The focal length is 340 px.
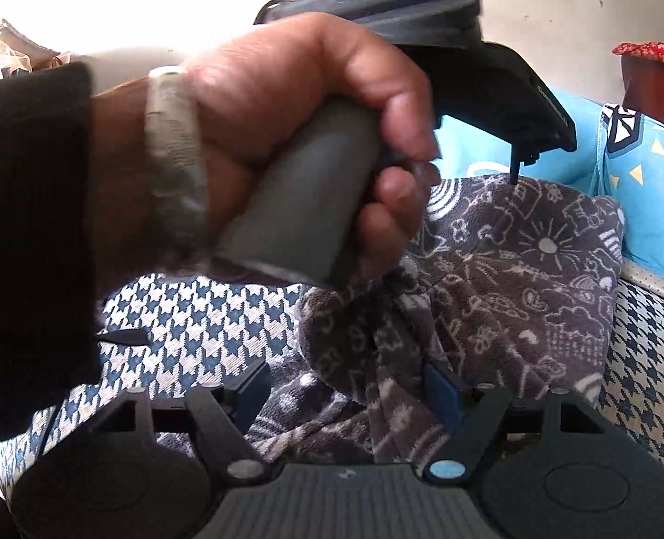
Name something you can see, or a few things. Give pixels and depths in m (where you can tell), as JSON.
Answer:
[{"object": "houndstooth seat cushion", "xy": [195, 317], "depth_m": 0.261}, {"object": "basket", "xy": [15, 51]}]

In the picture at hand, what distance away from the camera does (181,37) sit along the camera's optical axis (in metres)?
0.641

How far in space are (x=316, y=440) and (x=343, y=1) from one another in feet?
0.666

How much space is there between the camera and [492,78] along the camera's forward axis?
0.440ft

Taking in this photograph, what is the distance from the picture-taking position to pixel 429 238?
23.5 centimetres

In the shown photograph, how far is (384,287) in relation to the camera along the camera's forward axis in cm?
18.5

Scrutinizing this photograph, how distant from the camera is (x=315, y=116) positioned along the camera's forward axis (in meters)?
0.100

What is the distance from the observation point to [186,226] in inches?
3.33

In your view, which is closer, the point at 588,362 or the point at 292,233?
the point at 292,233

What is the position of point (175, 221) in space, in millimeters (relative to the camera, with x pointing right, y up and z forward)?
(-41, 13, 83)

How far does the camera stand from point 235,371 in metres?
0.218

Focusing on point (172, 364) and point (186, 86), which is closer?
point (186, 86)

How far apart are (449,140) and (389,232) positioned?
1.068 ft

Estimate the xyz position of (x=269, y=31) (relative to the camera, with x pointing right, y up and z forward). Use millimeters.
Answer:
(-20, 74, 86)

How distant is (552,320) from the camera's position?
17.0 cm

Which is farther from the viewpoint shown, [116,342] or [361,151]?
[116,342]

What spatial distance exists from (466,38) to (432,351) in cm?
14.5

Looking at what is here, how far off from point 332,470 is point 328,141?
0.086 meters
